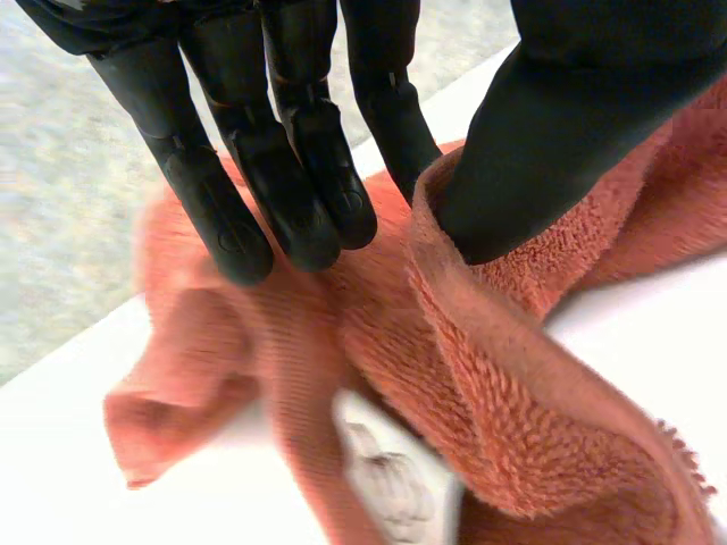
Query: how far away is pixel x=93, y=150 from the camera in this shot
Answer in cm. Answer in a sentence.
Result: The z-distance from the camera to pixel x=93, y=150 is 55.9 cm.
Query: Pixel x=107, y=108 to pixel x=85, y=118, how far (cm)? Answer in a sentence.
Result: The segment joining pixel x=107, y=108 and pixel x=85, y=118 has a length of 2.8 cm.
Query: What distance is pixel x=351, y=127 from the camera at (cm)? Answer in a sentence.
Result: The camera sees pixel x=351, y=127 at a depth of 68.3 cm.
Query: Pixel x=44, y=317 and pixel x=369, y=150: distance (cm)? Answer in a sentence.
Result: The distance separating pixel x=44, y=317 and pixel x=369, y=150 is roughly 48.4 cm.
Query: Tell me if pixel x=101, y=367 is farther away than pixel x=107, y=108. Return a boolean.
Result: false
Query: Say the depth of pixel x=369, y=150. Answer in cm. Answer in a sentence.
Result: Along the camera's viewing axis, pixel x=369, y=150 is 61.8 cm out.
